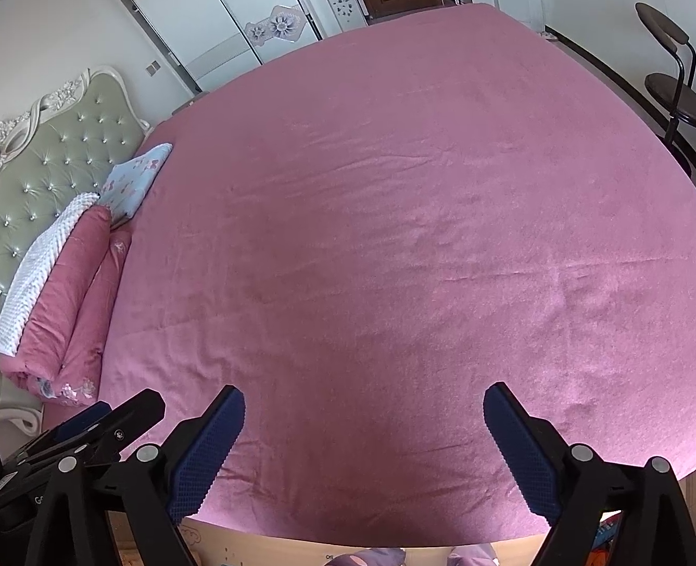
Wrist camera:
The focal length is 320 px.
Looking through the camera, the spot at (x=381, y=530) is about 32.3 cm away.
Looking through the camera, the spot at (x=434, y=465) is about 34.5 cm away.
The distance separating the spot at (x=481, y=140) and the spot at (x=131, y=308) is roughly 101.8 cm.
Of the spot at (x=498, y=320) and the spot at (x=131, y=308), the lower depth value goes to the spot at (x=498, y=320).
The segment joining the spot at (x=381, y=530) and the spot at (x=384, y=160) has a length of 66.8 cm.
